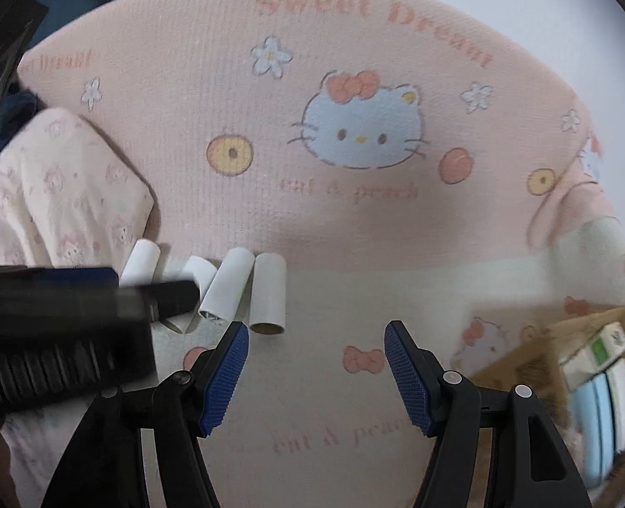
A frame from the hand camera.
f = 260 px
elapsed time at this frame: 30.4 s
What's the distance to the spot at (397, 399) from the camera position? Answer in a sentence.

Its depth is about 276 mm.

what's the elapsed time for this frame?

30.4 s

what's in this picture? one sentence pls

A black gripper with blue pads is open over a pink and cream cartoon-print cloth, with a few white tubes lying on it and a cardboard box of items at the right.

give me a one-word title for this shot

Bedding

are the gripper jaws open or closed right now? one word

Open

